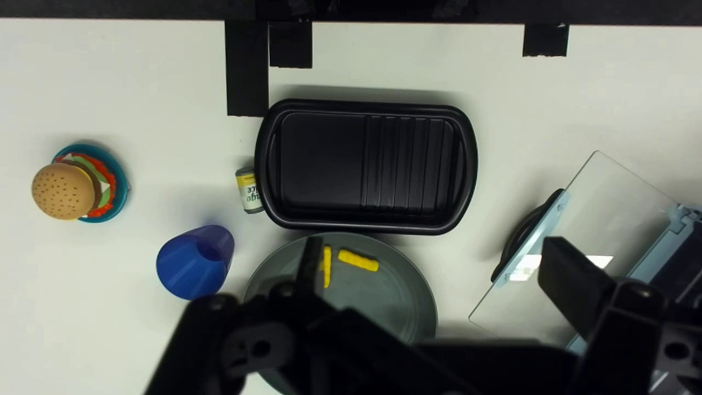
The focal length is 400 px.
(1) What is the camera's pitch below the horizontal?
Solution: around 75 deg
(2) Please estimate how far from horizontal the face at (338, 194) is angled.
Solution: around 1 deg
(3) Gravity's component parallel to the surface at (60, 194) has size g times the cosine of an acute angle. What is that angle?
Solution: around 81 deg
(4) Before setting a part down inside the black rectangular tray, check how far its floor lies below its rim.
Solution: around 28 millimeters
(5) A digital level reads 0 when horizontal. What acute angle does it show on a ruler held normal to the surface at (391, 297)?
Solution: around 89 deg
